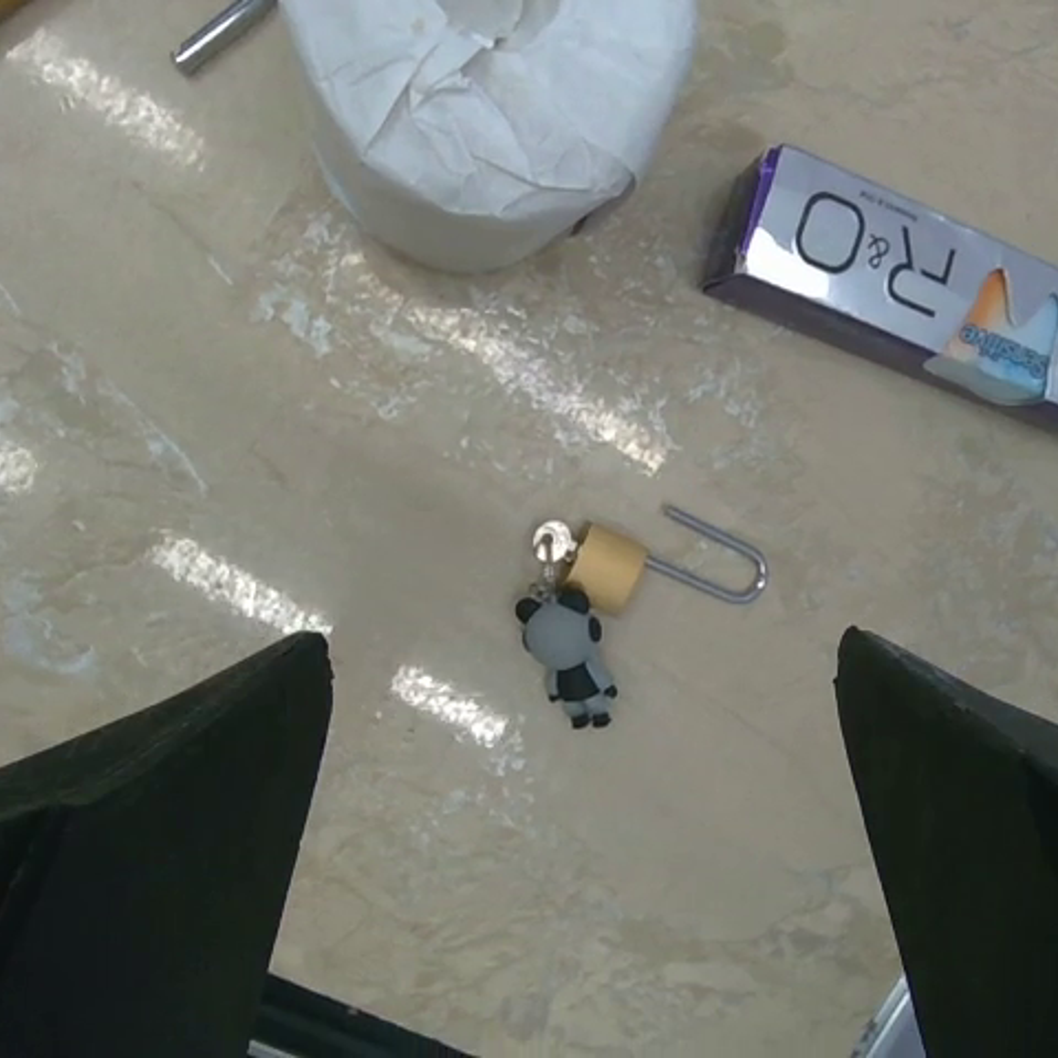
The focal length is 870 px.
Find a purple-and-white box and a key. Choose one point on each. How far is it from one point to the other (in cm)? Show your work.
Purple-and-white box: at (953, 294), depth ≈ 31.0 cm
Key: at (552, 538), depth ≈ 33.5 cm
Offset across the image ≈ 17.0 cm
Depth offset = 33.5 − 31.0 = 2.5 cm
Distance = √(offset across the image² + depth offset²) = √(17.0² + 2.5²) = 17.2 cm
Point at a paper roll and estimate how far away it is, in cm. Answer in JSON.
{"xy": [483, 111], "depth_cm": 20.1}
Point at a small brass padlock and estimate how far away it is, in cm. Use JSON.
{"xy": [618, 569], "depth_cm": 32.8}
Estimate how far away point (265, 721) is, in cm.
11.8
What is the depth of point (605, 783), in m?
0.356
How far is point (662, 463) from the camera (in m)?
0.340
